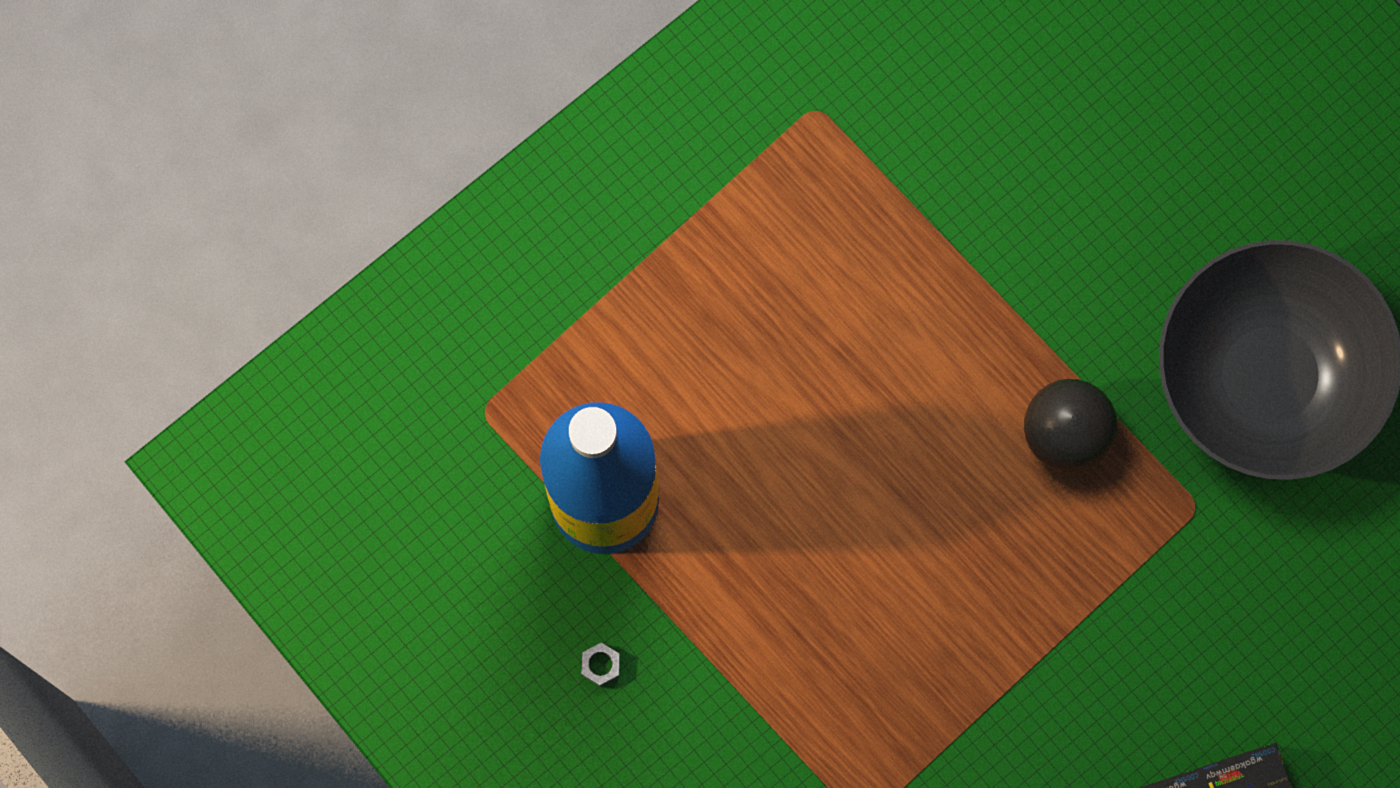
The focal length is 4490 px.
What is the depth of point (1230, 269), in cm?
313.0
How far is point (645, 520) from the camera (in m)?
3.077
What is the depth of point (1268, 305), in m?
3.159
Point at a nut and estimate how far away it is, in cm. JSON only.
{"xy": [590, 655], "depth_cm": 311.5}
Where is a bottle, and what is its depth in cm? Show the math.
Location: (600, 477)
Opposite edges: (546, 490), (655, 466)
Size in the image = sqrt((655 - 546)^2 + (490 - 466)^2) = 112 px
Real size: about 7.3 cm
Depth = focal length * real size / size in the image = 4490 * 7.3 / 112 = 292.7 cm
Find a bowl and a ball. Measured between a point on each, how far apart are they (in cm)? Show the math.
Bowl: pixel (1280, 359), depth: about 315.7 cm
Ball: pixel (1070, 425), depth: about 308.8 cm
Difference across the image: about 16.0 cm
Depth difference = 315.7 - 308.8 = 6.9 cm
Total distance = sqrt(difference across the image^2 + depth difference^2) = sqrt(16.0^2 + 6.9^2) = 17.4 cm
